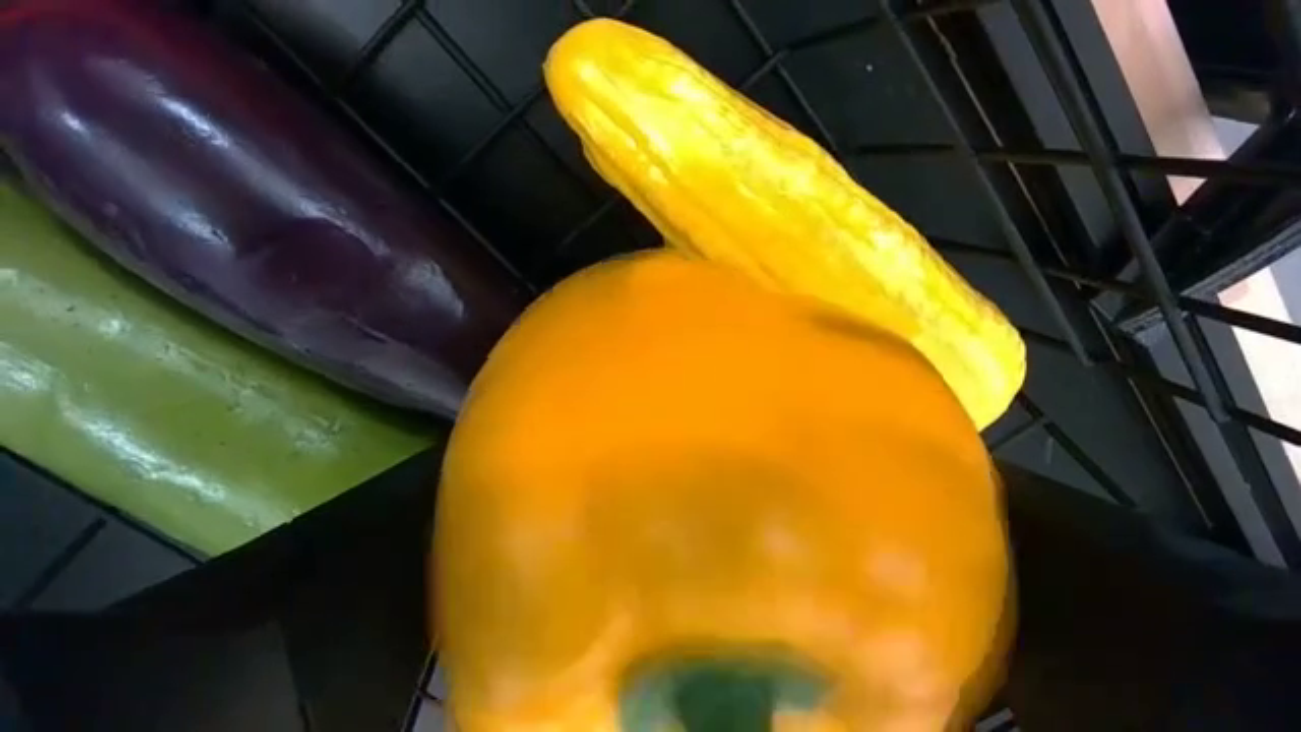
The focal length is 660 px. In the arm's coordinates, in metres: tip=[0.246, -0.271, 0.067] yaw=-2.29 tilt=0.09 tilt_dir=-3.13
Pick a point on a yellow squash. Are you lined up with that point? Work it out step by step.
Yellow squash: pixel (793, 181)
Where the gripper would land: (711, 473)
Gap right in the image ≈ 0.018 m
Gap up in the image ≈ 0.041 m
Image right, in the arm's axes = (cos(yaw), sin(yaw)) = (cos(-2.29), sin(-2.29)) = (-0.659, -0.752)
Image up, in the arm's axes = (-sin(yaw), cos(yaw)) = (0.752, -0.659)
Move = gap right * image right + gap up * image up = 0.018 * (-0.659, -0.752) + 0.041 * (0.752, -0.659) = (0.019, -0.041) m
Target = tip + move = (0.246, -0.271) + (0.019, -0.041) = (0.265, -0.312) m
Length of the move = sqrt(0.019^2 + (-0.041)^2) = 0.045 m
Lined up (within 0.02 m)? 0.045 >= 0.02, so no
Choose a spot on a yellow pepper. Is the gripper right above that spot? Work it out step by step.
Yellow pepper: pixel (714, 489)
Where the gripper would land: (711, 473)
Gap right in the image ≈ -0.006 m
Gap up in the image ≈ 0.021 m (measured parallel to the ground, though from here the point appears below the landing spot)
Image right, in the arm's axes = (cos(yaw), sin(yaw)) = (cos(-2.29), sin(-2.29)) = (-0.659, -0.752)
Image up, in the arm's axes = (-sin(yaw), cos(yaw)) = (0.752, -0.659)
Move = gap right * image right + gap up * image up = -0.006 * (-0.659, -0.752) + 0.021 * (0.752, -0.659) = (0.020, -0.009) m
Target = tip + move = (0.246, -0.271) + (0.020, -0.009) = (0.266, -0.280) m
Length of the move = sqrt(0.020^2 + (-0.009)^2) = 0.022 m
Lined up (within 0.02 m)? 0.022 >= 0.02, so no
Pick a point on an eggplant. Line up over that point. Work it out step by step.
Eggplant: pixel (224, 204)
Where the gripper would land: (711, 473)
Gap right in the image ≈ -0.082 m
Gap up in the image ≈ 0.039 m
Image right, in the arm's axes = (cos(yaw), sin(yaw)) = (cos(-2.29), sin(-2.29)) = (-0.659, -0.752)
Image up, in the arm's axes = (-sin(yaw), cos(yaw)) = (0.752, -0.659)
Move = gap right * image right + gap up * image up = -0.082 * (-0.659, -0.752) + 0.039 * (0.752, -0.659) = (0.083, 0.036) m
Target = tip + move = (0.246, -0.271) + (0.083, 0.036) = (0.329, -0.235) m
Length of the move = sqrt(0.083^2 + 0.036^2) = 0.090 m
Already lined up (within 0.02 m)? 0.090 >= 0.02, so no
